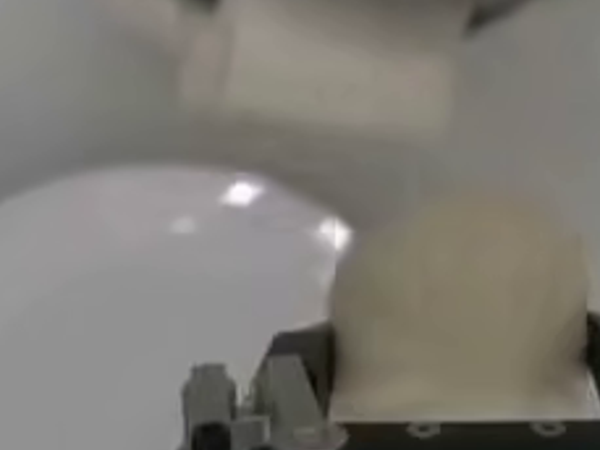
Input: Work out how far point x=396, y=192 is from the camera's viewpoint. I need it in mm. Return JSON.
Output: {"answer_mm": 480}
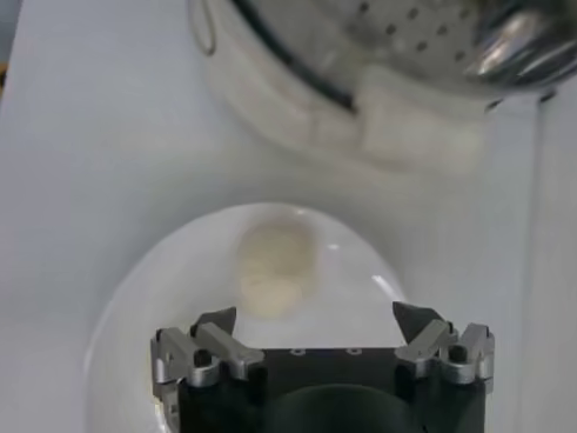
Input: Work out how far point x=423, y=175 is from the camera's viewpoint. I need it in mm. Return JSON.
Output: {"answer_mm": 461}
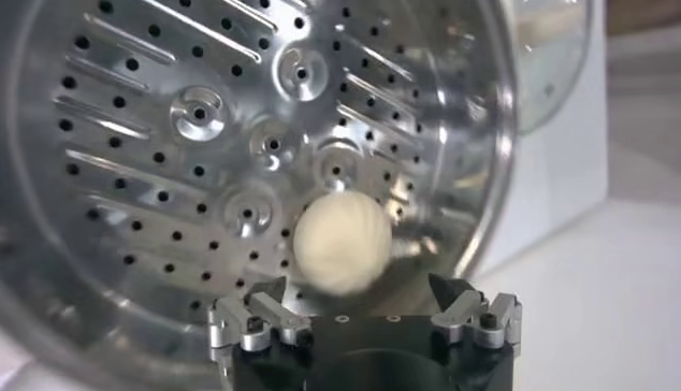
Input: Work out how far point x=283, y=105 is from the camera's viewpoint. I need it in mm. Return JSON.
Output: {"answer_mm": 234}
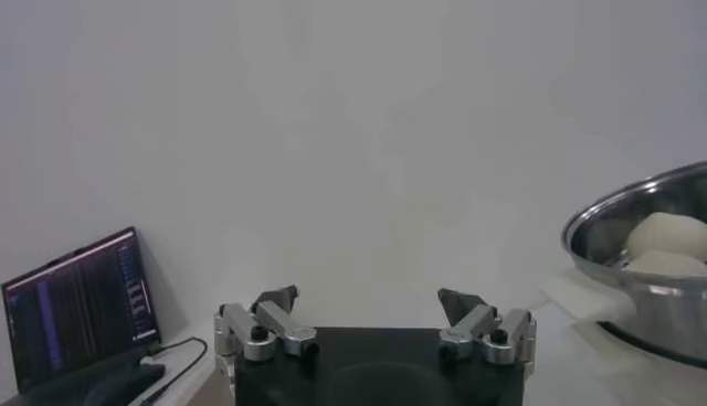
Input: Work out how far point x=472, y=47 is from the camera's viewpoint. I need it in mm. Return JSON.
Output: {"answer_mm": 630}
